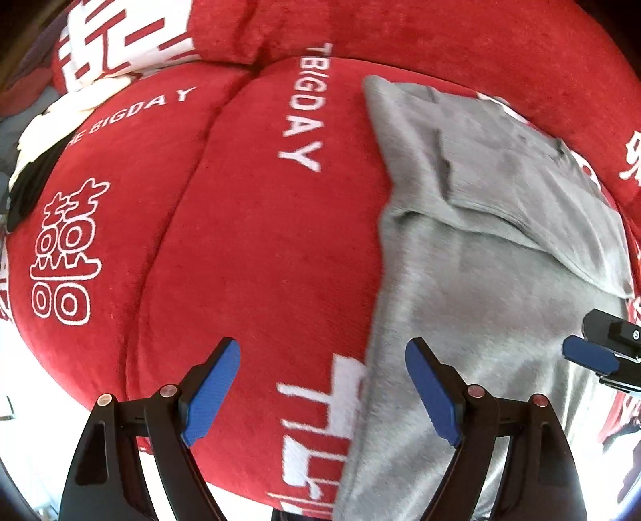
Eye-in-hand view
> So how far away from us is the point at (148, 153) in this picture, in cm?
20.6 cm
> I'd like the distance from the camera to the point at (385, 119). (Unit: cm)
18.3 cm
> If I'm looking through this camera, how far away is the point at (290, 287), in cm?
16.0 cm
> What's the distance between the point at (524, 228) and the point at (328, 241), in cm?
15.8 cm
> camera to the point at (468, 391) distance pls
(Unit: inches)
2.6 in
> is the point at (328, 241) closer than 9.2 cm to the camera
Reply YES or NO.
NO
